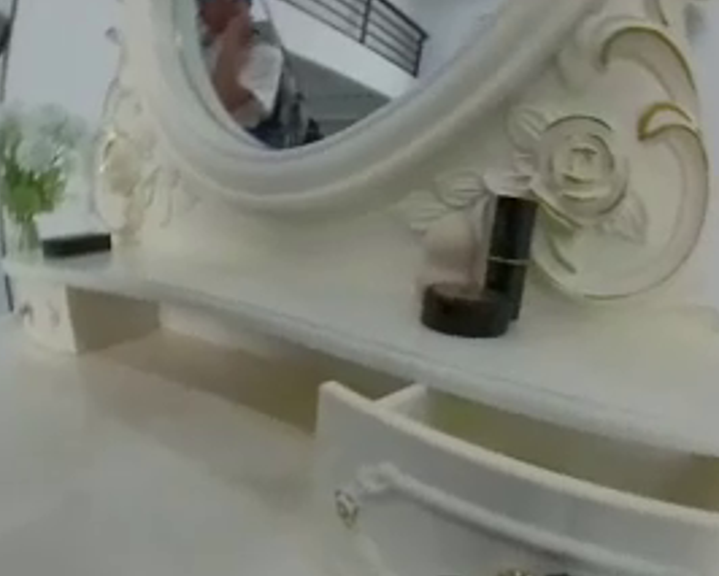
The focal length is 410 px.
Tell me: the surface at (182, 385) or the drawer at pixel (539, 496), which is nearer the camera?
the drawer at pixel (539, 496)
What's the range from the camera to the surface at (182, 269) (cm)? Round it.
37 cm
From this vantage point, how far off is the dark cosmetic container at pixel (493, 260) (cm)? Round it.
24 cm
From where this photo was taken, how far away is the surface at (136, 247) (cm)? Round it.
51 cm
